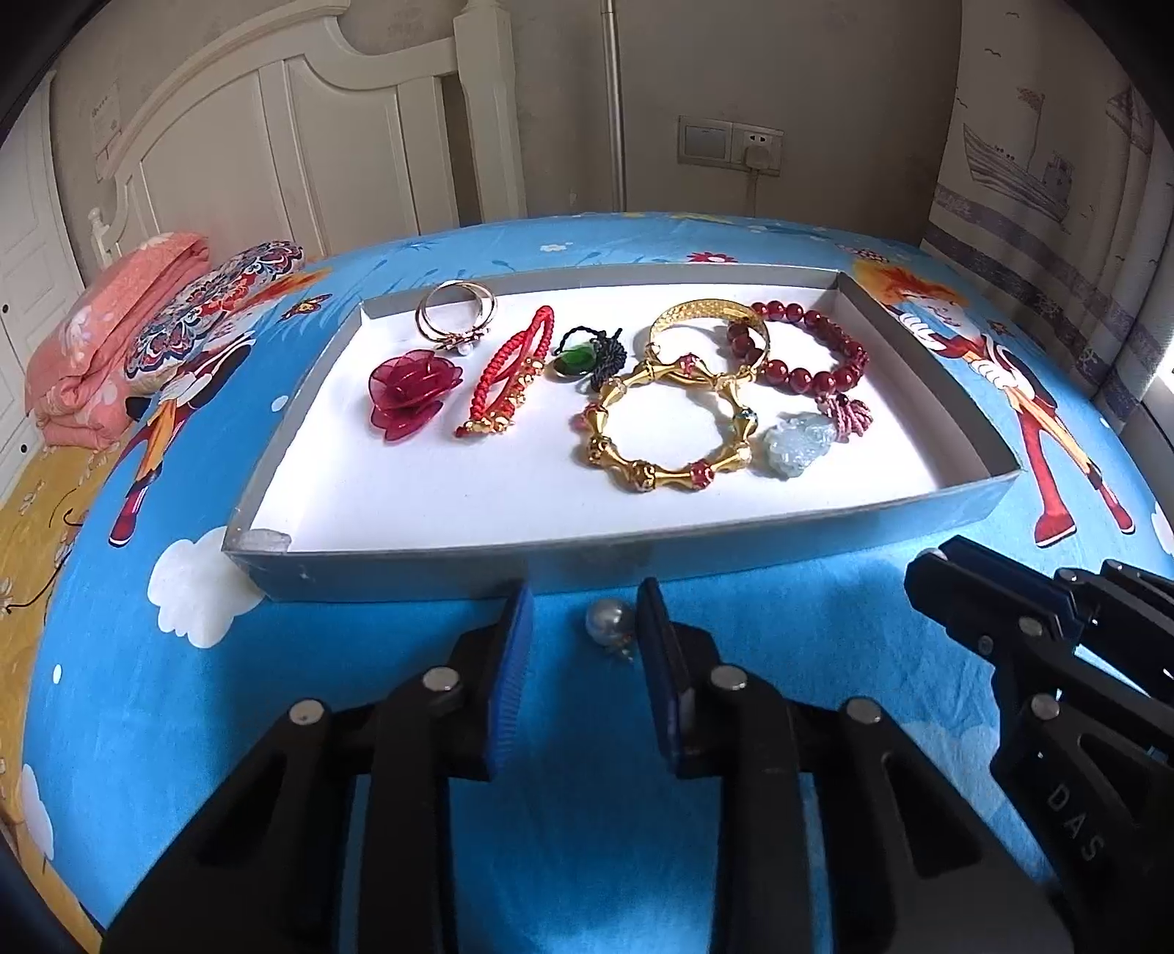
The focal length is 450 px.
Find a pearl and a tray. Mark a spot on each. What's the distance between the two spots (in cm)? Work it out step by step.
Pearl: at (608, 621), depth ≈ 12.0 cm
Tray: at (602, 561), depth ≈ 12.1 cm
Offset across the image ≈ 1.7 cm
Depth offset = 12.1 − 12.0 = 0.1 cm
Total distance = √(offset across the image² + depth offset²) = √(1.7² + 0.1²) = 1.7 cm
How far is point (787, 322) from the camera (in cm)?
23.3
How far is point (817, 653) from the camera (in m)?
0.12
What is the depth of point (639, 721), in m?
0.11
